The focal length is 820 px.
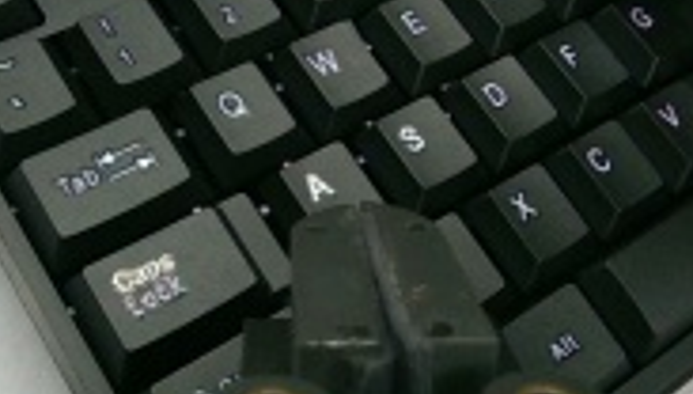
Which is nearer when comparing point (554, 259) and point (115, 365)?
point (115, 365)

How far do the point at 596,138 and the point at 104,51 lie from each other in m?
0.08

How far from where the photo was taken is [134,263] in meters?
0.12

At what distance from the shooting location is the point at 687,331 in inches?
5.44

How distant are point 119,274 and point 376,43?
6.2 cm

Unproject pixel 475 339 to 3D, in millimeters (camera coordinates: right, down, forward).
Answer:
(11, 13, 74)

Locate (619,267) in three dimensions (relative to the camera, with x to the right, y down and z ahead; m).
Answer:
(0.044, 0.011, 0.135)

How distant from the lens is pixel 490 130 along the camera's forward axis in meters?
0.14

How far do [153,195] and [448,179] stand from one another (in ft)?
0.15

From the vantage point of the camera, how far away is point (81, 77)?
0.13 m

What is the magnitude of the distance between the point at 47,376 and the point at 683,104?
0.392 ft

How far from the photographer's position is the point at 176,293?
0.374 ft

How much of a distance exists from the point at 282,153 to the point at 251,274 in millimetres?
22

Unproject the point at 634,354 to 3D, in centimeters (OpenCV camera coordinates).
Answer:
(4.5, 2.5, 13.3)

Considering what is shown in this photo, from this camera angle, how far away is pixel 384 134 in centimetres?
13.3

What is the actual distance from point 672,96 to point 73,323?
111 mm

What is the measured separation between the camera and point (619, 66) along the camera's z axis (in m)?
0.15

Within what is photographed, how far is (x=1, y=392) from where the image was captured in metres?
0.12

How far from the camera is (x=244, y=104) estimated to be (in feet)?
0.42
